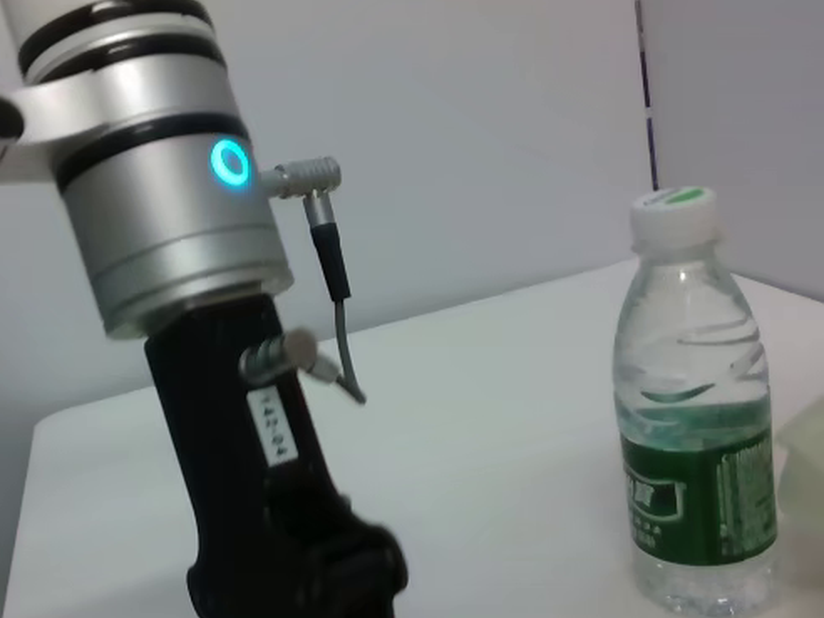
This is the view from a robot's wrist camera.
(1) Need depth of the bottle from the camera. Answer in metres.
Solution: 0.396
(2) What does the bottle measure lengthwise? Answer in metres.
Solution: 0.179
